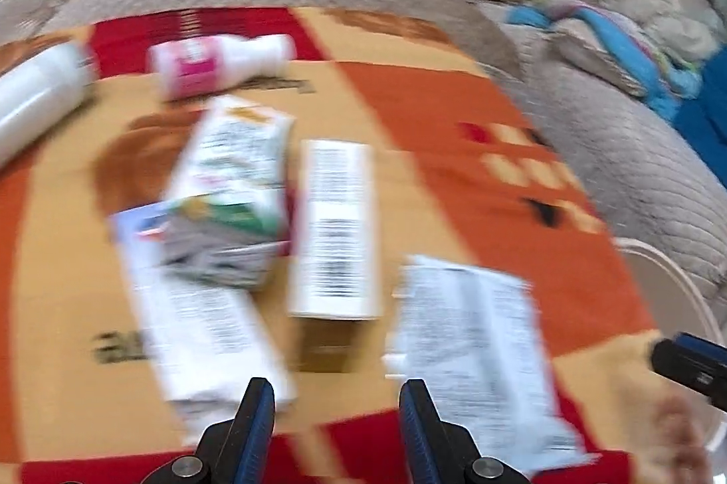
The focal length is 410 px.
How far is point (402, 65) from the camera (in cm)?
37.2
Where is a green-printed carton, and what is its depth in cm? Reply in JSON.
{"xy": [234, 178], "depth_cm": 16.9}
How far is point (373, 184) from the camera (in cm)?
25.8
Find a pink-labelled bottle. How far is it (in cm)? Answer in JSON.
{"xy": [214, 62], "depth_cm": 26.6}
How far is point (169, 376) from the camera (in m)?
0.152
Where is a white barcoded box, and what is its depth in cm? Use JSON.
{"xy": [333, 231], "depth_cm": 16.4}
